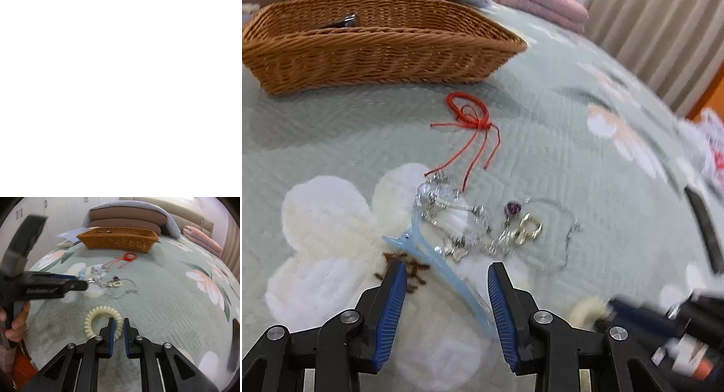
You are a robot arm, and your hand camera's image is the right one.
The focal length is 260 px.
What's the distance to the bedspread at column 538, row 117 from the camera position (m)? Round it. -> 0.27 m
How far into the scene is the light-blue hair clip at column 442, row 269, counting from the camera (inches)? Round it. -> 5 in
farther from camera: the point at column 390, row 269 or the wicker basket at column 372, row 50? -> the wicker basket at column 372, row 50
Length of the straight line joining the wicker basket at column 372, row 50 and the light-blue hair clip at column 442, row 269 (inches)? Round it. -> 7 in
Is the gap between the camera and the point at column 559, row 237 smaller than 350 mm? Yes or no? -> yes
